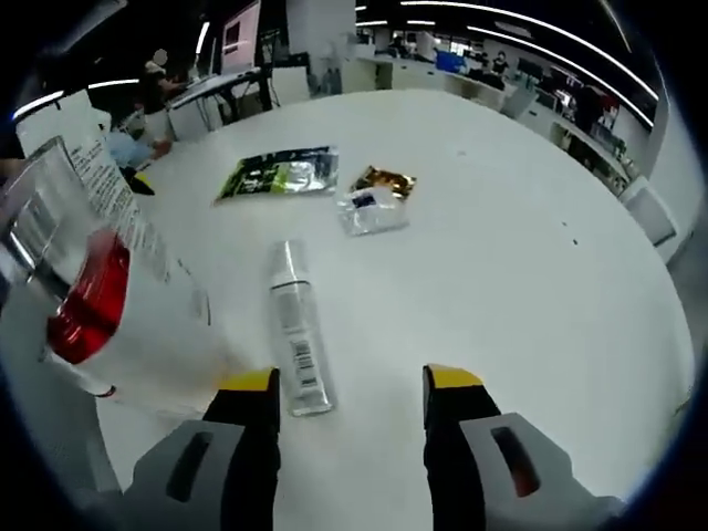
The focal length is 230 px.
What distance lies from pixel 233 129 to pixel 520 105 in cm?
190.9

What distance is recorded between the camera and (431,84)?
5.872ft

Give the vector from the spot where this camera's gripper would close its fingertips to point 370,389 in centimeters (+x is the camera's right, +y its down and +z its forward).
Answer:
(0.2, 2.3, 0.7)

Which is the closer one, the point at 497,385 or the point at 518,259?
the point at 497,385

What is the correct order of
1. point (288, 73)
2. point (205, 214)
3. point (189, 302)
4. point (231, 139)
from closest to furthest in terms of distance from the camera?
point (189, 302) → point (205, 214) → point (231, 139) → point (288, 73)

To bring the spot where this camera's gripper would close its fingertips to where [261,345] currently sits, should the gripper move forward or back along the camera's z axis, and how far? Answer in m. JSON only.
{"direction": "forward", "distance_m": 0.026}

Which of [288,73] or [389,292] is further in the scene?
[288,73]

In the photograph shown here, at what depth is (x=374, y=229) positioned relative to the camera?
21.8 centimetres

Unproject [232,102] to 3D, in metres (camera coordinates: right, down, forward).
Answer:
(-0.759, -1.075, 1.102)

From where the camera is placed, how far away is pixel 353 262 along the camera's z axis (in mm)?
196

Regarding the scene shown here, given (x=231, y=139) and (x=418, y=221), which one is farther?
(x=231, y=139)

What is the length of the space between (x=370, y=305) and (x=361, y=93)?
2.384ft

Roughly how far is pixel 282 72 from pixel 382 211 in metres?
2.005

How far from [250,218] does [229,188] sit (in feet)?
0.277

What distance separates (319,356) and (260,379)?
0.188 ft

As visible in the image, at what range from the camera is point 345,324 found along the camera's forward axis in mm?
163

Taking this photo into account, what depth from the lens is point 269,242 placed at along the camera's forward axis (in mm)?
212

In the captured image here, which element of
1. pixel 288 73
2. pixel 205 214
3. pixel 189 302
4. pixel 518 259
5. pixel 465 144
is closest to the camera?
pixel 189 302

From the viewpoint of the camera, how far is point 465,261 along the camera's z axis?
193mm

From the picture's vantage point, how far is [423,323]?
0.530 ft

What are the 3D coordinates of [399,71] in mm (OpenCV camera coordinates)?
(582, -2290, 1975)

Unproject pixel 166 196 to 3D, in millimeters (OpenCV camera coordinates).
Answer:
(-305, -119, 290)

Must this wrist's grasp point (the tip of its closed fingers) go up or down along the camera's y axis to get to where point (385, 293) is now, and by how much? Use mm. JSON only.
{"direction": "up", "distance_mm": 36}

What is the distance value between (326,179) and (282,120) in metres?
0.318

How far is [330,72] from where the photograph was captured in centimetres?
290.2

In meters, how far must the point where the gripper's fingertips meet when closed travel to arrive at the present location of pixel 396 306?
0.055

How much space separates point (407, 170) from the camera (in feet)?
0.930
